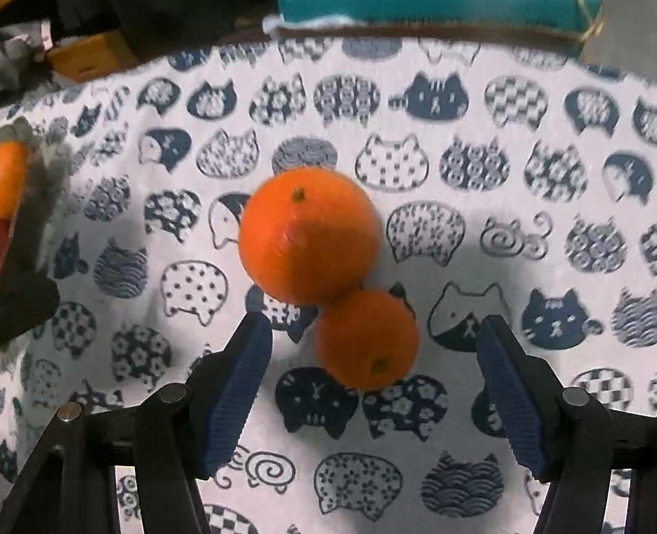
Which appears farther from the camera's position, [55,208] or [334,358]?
[55,208]

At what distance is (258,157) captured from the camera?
0.731ft

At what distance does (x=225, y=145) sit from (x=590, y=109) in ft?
0.773

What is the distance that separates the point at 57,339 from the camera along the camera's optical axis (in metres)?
0.194

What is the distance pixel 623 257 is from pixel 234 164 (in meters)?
0.241

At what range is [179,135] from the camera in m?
0.234

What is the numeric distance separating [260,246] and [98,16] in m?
0.642

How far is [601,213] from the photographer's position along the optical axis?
17.5cm

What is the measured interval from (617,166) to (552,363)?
128 mm

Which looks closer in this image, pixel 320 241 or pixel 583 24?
pixel 320 241

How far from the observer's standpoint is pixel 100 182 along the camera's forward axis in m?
0.221

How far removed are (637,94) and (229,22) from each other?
0.738m

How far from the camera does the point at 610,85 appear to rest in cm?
17.3

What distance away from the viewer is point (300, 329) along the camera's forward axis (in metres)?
0.193

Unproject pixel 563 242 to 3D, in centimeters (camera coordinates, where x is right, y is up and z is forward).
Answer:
(12.8, 1.1, 17.8)

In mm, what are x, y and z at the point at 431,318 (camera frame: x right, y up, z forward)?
(51, -27, 184)

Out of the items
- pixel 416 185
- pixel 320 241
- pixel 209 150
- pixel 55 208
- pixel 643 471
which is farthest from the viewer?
pixel 55 208

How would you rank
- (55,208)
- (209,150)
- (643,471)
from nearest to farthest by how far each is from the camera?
(643,471) < (209,150) < (55,208)

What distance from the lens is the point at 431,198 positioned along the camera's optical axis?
0.656ft

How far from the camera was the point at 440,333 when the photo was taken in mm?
180

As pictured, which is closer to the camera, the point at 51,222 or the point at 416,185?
the point at 416,185

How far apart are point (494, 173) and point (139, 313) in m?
0.221

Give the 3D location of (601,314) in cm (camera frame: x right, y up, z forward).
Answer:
(14.5, -3.0, 16.3)
